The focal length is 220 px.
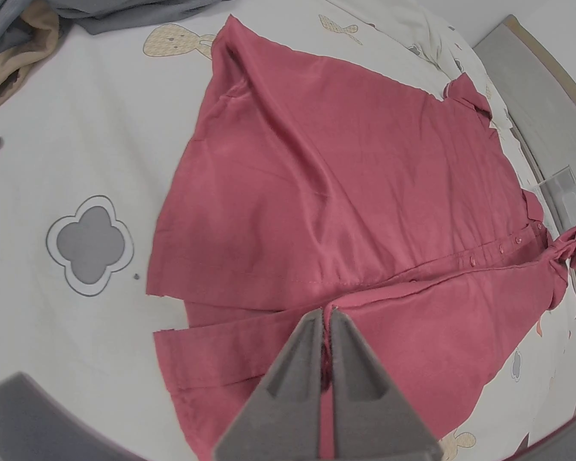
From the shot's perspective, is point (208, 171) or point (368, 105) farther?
point (368, 105)

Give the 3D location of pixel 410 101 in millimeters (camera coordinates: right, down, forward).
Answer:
(155, -164, 227)

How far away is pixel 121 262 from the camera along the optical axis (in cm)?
9.7

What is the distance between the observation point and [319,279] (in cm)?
12.2

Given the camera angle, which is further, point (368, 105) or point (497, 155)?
point (497, 155)

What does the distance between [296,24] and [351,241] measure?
29.4 centimetres

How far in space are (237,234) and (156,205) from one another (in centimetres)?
4.6

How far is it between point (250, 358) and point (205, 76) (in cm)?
18.8

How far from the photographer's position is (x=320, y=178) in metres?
0.14

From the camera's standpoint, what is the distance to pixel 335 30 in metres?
0.26

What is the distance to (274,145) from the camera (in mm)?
134

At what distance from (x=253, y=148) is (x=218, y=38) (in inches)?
4.72

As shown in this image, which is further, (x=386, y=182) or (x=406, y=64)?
(x=406, y=64)

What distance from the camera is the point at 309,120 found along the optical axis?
15.8 centimetres

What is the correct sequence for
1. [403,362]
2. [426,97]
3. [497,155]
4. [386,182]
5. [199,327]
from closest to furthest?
[199,327] < [403,362] < [386,182] < [426,97] < [497,155]

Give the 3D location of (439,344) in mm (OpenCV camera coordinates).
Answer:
(101, 84, 126)

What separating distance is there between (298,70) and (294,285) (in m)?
0.18

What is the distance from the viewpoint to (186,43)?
148mm

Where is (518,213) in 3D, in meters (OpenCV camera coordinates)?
(0.401, -0.016, 0.263)

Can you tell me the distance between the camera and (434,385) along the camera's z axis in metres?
0.12

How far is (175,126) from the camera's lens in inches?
4.96

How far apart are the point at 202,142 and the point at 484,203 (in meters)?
0.34

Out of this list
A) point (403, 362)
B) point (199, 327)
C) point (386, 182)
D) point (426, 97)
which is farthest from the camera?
point (426, 97)
